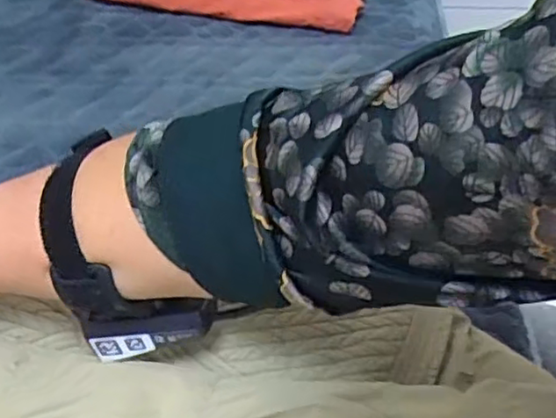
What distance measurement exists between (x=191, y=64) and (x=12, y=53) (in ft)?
0.631

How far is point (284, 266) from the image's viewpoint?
26.4 centimetres

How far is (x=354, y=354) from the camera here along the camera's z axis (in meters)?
0.384

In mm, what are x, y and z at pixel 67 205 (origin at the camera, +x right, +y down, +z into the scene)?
(-98, -1, 295)

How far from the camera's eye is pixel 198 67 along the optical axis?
64.9cm

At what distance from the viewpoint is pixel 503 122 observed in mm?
194

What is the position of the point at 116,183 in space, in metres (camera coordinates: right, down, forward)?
(-0.072, -0.011, 0.281)

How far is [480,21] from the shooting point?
122.0 cm

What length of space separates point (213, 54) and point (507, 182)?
1.684ft

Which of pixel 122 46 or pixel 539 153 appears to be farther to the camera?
pixel 122 46

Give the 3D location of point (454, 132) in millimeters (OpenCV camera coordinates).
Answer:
(56, -25, 204)

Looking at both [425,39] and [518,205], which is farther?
[425,39]

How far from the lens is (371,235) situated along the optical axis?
0.777 feet

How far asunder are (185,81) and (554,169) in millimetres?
491

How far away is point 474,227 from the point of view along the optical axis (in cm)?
21.5

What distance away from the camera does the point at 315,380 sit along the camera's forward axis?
375 mm

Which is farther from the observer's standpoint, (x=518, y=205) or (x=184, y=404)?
(x=184, y=404)

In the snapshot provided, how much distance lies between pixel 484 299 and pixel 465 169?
0.211 ft

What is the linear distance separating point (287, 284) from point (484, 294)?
7.8 centimetres

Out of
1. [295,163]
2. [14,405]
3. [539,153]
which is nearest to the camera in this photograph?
[539,153]

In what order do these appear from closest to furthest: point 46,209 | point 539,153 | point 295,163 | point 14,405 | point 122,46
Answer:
point 539,153, point 295,163, point 46,209, point 14,405, point 122,46

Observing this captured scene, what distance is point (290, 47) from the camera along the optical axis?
0.669m

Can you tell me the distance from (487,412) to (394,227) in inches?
6.39
